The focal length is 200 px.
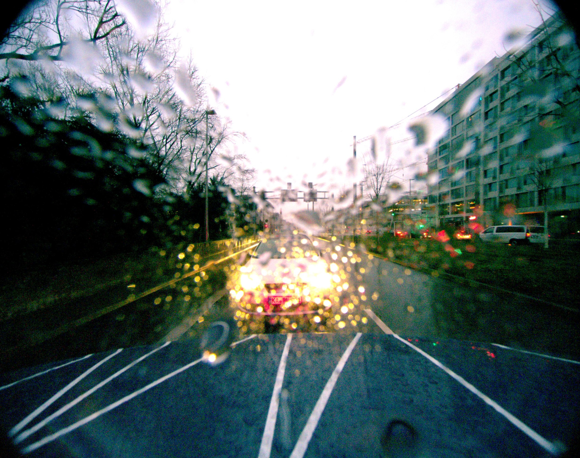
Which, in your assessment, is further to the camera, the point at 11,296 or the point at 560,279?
the point at 560,279

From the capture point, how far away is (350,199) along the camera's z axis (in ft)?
78.8

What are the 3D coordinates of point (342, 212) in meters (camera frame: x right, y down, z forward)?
(6.03, -2.26, 23.89)

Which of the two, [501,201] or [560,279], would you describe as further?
[501,201]

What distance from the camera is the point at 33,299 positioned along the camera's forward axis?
3.63m

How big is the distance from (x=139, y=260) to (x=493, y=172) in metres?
54.4

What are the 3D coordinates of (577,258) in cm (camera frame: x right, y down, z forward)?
(1323, 125, 941)

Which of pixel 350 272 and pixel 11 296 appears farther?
pixel 350 272

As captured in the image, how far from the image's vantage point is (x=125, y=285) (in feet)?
18.5

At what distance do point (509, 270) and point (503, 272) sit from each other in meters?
0.47

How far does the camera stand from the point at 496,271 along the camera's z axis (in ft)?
22.2

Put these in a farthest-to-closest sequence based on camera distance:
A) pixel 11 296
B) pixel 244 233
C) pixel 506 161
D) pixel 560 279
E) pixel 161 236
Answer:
pixel 506 161, pixel 244 233, pixel 161 236, pixel 560 279, pixel 11 296

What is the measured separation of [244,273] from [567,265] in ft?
40.1

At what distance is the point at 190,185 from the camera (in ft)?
92.2

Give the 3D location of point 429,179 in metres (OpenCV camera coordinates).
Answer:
(40.30, -15.18, 59.24)

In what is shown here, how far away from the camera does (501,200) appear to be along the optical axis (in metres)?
37.0

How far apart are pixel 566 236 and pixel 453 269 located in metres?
41.2

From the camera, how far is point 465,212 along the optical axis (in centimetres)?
4662

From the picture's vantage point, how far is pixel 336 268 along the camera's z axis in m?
8.40

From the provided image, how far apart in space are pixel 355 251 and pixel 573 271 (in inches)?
339

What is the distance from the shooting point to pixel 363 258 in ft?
34.9

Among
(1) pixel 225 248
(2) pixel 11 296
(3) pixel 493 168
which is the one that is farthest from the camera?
(3) pixel 493 168

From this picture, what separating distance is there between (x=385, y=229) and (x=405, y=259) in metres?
69.0
